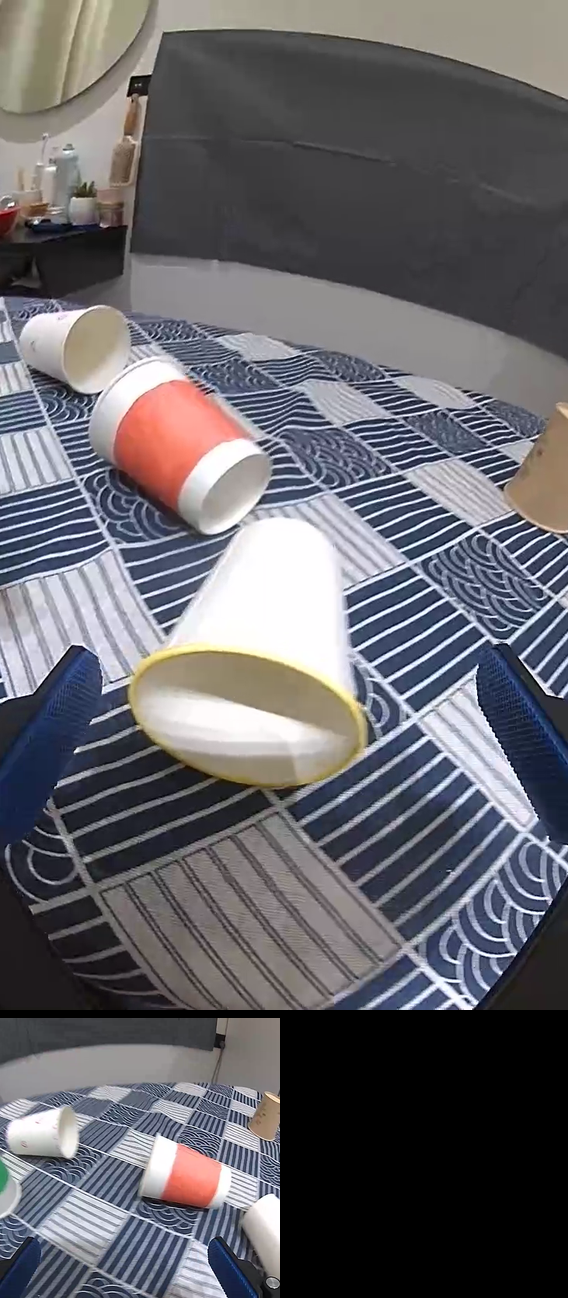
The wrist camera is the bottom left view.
Can I get the width of the red-banded cup at (x=186, y=1173)?

Close to 6.0 cm.

Tell me which of the red-banded cup at (x=186, y=1173) and the tan cup at (x=267, y=1116) is more distant from the lens.

The tan cup is farther.

Judging from the image, how far is the tan cup at (x=267, y=1116) from the plain white cup at (x=43, y=1135)?

I'd say 39.8 cm.

